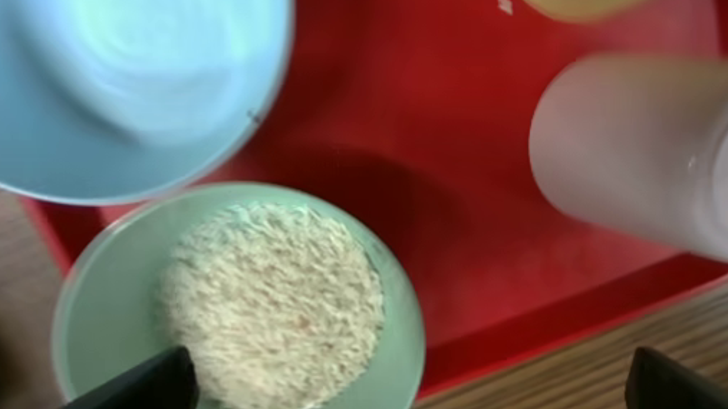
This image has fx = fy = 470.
How far does the white cup sit to either side of the jaws? Use millimetres.
Answer:
74 millimetres to the right
lateral delta fingertips to the red serving tray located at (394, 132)
Use millimetres.
Answer:
8 millimetres to the left
The white cup: does the gripper go up or down in its camera picture to point straight at it?
Answer:
up
